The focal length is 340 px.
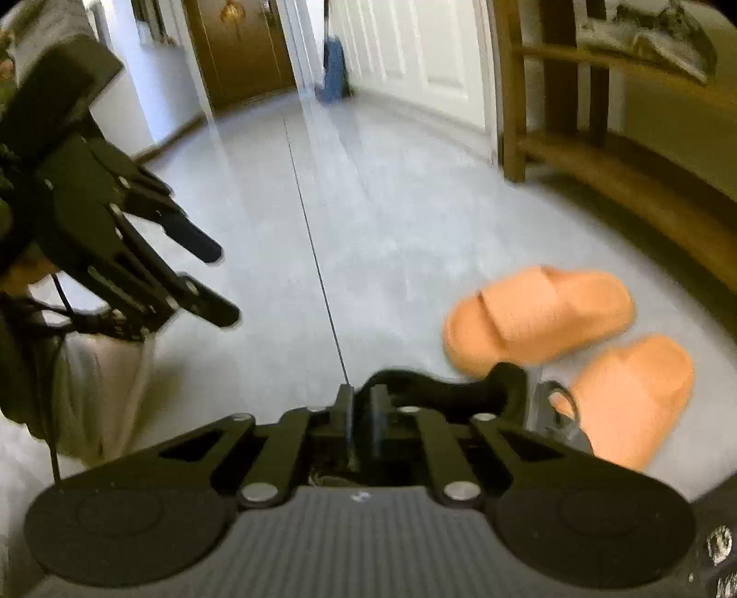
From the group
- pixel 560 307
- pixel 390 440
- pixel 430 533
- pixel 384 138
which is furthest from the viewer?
pixel 384 138

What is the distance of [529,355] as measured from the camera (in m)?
0.309

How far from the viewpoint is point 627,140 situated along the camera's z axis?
538 mm

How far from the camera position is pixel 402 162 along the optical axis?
832mm

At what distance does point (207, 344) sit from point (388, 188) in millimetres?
495

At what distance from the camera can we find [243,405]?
35.9cm

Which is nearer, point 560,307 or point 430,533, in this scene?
point 430,533

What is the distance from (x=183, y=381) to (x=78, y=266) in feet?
1.125

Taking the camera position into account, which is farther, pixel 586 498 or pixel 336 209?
pixel 336 209

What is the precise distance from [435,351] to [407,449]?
0.293m

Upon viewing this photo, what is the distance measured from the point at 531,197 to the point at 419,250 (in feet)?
0.918

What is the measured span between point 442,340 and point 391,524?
344mm

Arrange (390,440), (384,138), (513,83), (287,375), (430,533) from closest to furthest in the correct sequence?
(430,533) → (390,440) → (287,375) → (513,83) → (384,138)

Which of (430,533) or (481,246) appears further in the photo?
(481,246)

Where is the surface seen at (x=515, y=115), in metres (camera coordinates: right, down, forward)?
(0.282, -0.367, 0.528)

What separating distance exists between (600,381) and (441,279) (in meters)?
0.264

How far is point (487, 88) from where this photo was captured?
0.616 metres

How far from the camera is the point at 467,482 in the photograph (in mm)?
58

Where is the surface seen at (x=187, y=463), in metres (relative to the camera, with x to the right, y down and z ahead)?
(-0.037, 0.032, 0.060)

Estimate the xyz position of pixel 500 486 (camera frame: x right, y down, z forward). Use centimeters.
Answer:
(2.9, 3.7, 6.2)

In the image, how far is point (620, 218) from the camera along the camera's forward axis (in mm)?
495

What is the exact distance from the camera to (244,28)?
2529mm

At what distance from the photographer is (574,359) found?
1.053 feet
